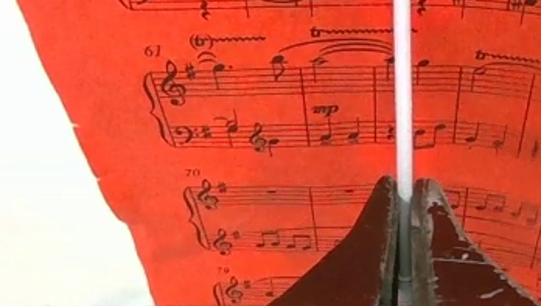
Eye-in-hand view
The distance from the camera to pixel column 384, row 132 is 0.145 m.
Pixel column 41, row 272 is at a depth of 0.772 m.
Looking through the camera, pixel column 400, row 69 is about 0.130 m away.
